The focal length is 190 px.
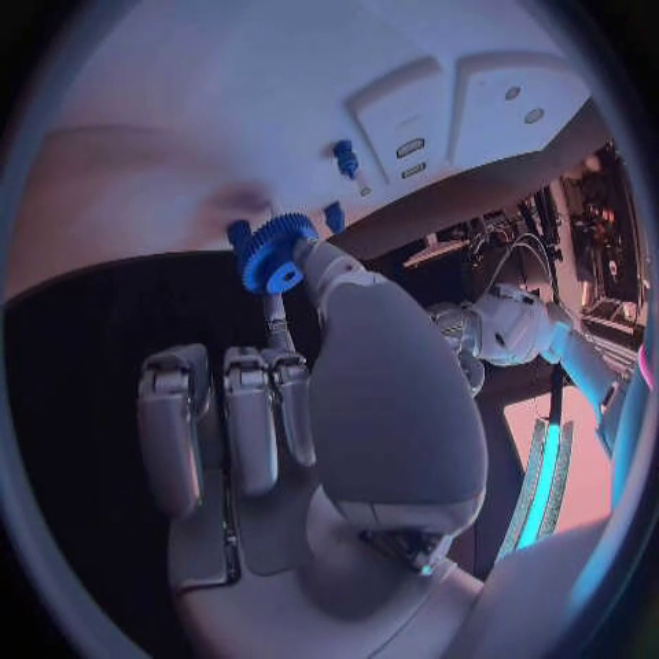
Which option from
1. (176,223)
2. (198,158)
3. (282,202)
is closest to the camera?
(198,158)

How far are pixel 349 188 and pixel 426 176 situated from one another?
87 mm

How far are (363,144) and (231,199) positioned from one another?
99 mm

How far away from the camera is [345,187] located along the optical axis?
156 mm

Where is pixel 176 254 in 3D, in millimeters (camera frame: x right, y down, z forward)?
(-135, -55, 133)

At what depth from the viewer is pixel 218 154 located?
0.073 meters

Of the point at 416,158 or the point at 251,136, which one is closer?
the point at 251,136

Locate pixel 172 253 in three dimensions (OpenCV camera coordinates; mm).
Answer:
(-136, -55, 128)

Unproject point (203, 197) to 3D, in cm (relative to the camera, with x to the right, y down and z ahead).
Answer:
(-7.9, -7.0, 9.5)

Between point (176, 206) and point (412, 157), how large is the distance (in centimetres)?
17.8

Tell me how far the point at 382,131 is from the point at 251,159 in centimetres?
8.1

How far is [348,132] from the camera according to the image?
9.1 centimetres

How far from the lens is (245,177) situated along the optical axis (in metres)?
0.099

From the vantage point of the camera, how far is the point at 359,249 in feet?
1.436

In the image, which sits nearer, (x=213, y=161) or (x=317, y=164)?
(x=213, y=161)

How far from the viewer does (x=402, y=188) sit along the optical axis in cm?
17.9

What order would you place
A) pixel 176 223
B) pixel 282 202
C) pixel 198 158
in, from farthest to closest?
pixel 282 202
pixel 176 223
pixel 198 158

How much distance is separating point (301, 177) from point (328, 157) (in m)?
0.025

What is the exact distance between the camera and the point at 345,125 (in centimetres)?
8.5

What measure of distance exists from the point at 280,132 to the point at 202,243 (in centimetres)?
11.4

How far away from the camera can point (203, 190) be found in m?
0.090

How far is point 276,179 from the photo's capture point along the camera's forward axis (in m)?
0.114
